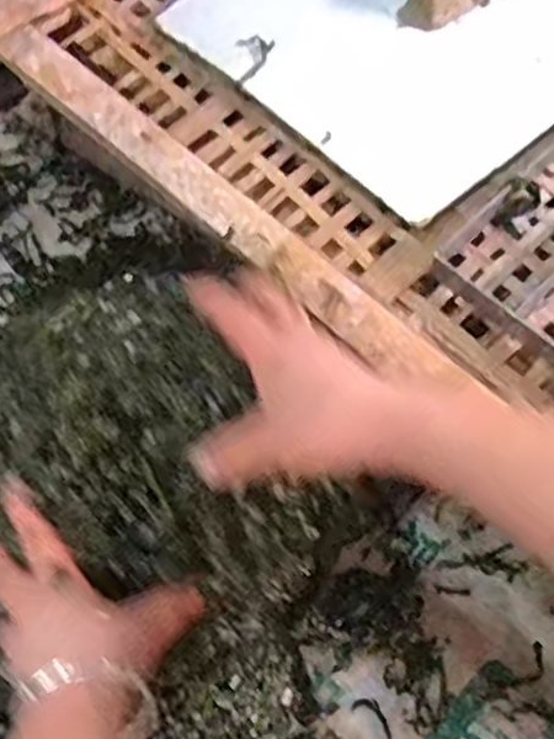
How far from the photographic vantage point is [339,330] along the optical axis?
18.52 inches

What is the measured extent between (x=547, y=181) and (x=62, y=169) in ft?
1.415

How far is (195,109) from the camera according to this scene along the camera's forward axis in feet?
1.937

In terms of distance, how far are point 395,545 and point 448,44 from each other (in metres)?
0.360

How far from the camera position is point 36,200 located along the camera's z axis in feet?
2.379

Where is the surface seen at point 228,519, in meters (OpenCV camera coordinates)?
(-0.026, 0.083, 0.414)

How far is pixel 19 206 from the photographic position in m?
0.721

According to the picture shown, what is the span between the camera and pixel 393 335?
464 millimetres

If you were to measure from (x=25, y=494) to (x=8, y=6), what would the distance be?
0.400 m

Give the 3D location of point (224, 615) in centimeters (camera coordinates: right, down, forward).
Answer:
(-3.3, 15.6, 47.0)

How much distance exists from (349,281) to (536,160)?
0.155 m

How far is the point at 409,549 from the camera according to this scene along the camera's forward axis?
0.543 m

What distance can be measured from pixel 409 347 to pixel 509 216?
119 millimetres

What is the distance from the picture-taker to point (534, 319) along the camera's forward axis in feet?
1.549

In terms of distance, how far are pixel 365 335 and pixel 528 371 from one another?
107 millimetres

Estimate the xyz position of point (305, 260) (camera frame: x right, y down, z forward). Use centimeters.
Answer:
(1.9, -6.5, 49.7)

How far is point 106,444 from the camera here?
0.407 meters

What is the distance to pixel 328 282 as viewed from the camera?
1.603 ft
